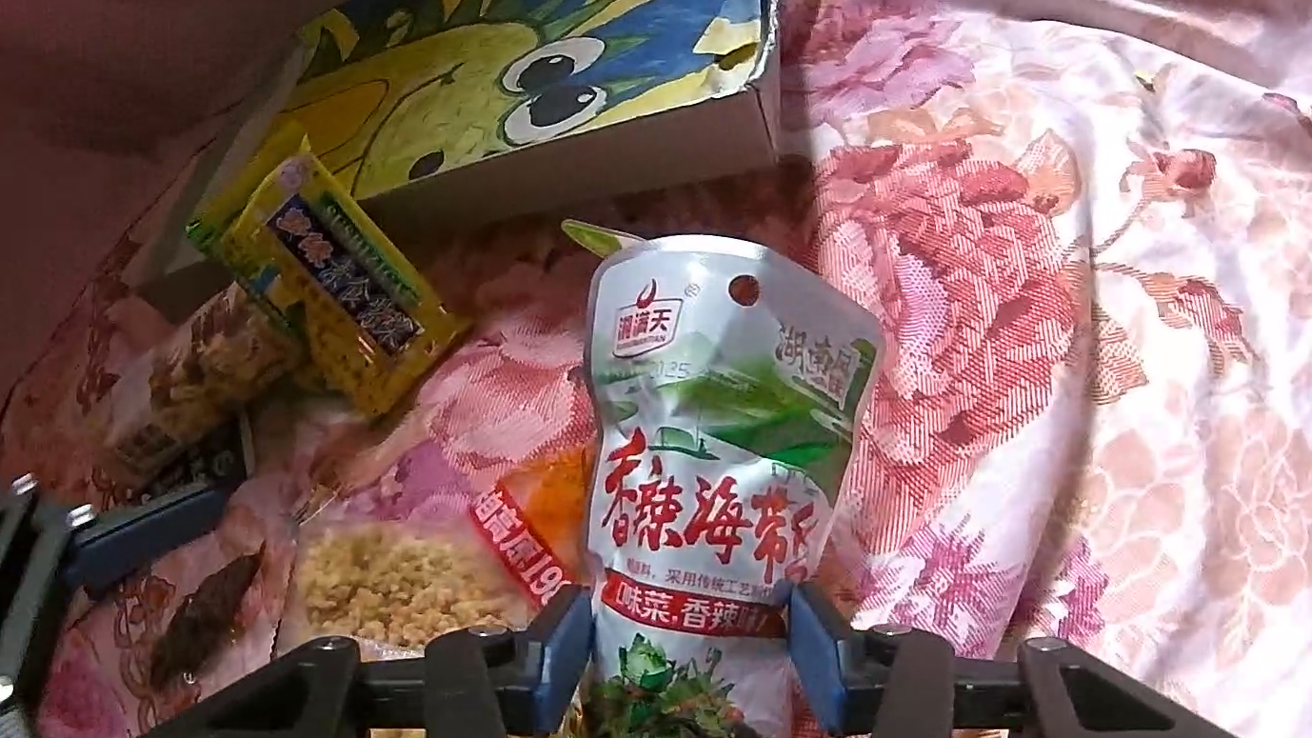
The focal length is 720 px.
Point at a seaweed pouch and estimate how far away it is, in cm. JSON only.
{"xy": [731, 372], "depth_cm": 13.8}
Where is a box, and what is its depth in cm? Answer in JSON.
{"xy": [588, 54], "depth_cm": 30.9}
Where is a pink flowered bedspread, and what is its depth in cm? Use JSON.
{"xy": [1118, 153], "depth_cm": 21.5}
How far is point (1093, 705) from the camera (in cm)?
7.6
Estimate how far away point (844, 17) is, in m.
0.296
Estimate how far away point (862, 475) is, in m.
0.202
